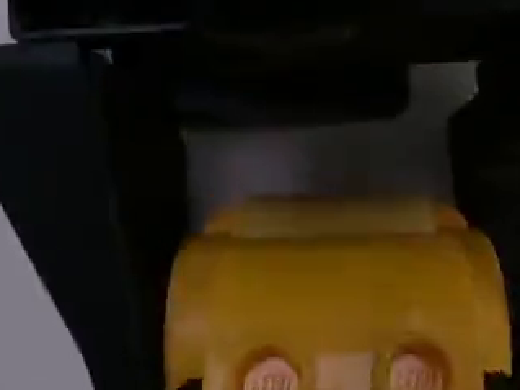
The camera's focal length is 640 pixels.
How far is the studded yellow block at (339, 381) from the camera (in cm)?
8.4
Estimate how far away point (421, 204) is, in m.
0.099
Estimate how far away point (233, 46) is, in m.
0.096
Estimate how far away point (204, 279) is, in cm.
8.6
